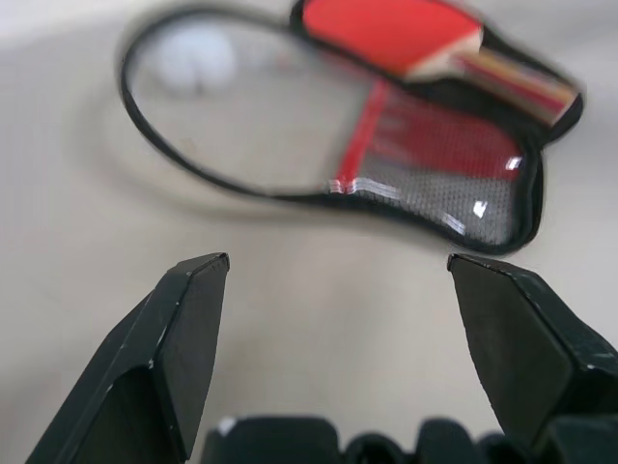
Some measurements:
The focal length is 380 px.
depth at the spot at (222, 276): 9.8 cm
direct distance the spot at (300, 426)–the spot at (507, 410): 4.4 cm
3D dist the spot at (518, 197) to the spot at (222, 276): 16.1 cm
greater camera distance (the spot at (212, 281), the spot at (501, 203)): the spot at (501, 203)
